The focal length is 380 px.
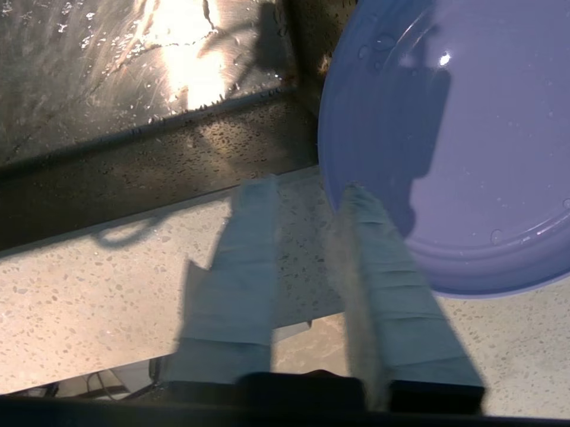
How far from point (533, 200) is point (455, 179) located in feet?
0.16

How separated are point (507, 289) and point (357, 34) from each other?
17.1cm

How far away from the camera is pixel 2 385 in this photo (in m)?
0.27

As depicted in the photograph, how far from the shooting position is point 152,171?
15.83 inches

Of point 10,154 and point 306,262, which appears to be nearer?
point 306,262

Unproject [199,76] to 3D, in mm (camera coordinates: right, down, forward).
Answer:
(-90, -142, 395)

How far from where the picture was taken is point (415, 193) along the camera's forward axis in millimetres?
226

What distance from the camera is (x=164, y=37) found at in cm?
38.1

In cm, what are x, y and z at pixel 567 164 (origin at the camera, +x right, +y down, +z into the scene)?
(15.9, -2.8, 22.0)

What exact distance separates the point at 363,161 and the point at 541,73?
102 millimetres

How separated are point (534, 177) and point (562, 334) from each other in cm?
14.4

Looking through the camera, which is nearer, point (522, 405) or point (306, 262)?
point (306, 262)

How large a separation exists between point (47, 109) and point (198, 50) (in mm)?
175

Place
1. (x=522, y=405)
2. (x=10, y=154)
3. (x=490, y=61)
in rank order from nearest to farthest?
(x=490, y=61) < (x=522, y=405) < (x=10, y=154)

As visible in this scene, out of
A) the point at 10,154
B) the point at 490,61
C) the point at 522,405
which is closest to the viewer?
the point at 490,61

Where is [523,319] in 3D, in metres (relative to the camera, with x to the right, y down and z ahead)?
(0.172, 0.077, 0.282)

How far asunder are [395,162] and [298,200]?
0.193 feet

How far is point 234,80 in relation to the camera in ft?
1.31

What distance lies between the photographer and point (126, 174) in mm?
406

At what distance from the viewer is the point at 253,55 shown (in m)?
0.39

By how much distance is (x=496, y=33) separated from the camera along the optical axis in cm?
19.6

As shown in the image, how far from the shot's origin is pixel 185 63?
1.281 feet

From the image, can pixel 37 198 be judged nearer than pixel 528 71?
No
